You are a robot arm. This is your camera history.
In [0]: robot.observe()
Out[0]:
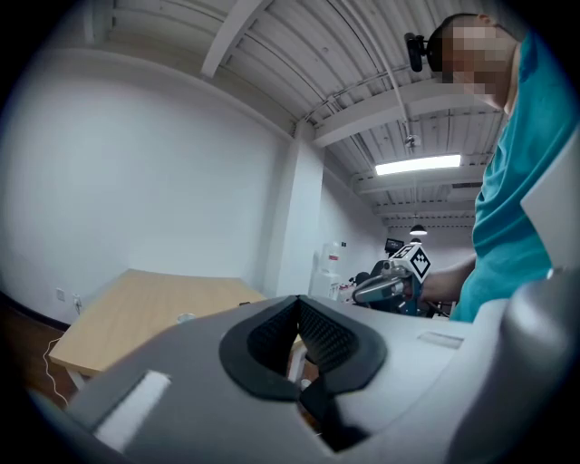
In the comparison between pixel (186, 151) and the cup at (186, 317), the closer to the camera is the cup at (186, 317).
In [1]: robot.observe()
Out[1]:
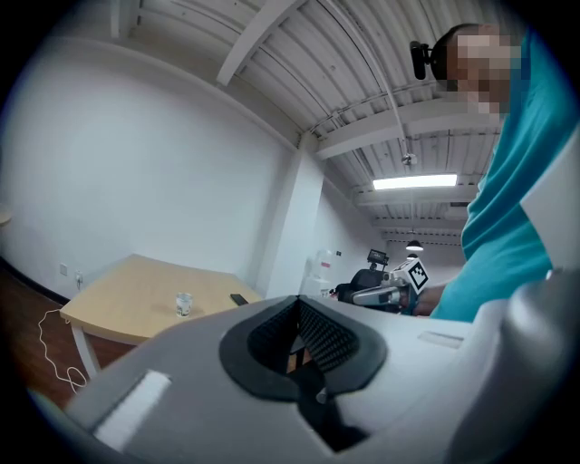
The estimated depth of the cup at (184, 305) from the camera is 0.43 metres.
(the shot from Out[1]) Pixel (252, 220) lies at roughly 1.55 metres from the camera.
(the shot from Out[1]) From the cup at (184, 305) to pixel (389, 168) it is 3.15 metres.
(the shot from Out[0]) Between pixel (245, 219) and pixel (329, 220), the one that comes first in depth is pixel (245, 219).
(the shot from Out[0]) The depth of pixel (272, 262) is 1.49 metres.
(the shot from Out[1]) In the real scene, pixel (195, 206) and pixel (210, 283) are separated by 0.73 metres, point to point.
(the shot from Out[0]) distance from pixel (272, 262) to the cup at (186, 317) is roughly 1.13 metres
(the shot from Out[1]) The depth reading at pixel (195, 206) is 1.14 metres.
